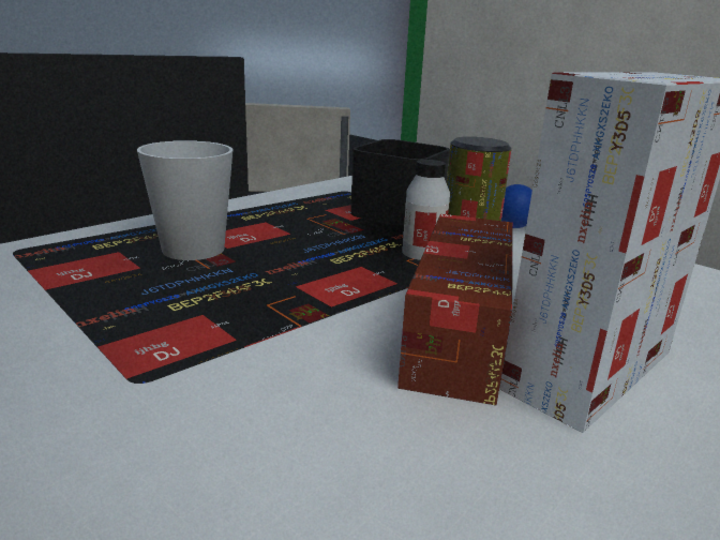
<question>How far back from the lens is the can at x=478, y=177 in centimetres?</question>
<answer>58.9cm</answer>
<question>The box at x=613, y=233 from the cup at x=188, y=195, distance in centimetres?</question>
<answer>39.1cm</answer>
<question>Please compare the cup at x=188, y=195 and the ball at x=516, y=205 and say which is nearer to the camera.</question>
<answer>the cup</answer>
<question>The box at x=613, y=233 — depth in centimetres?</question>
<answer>30.4cm</answer>
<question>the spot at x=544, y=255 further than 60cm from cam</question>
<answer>no</answer>
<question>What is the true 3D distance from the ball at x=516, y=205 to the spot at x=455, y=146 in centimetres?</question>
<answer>14.7cm</answer>
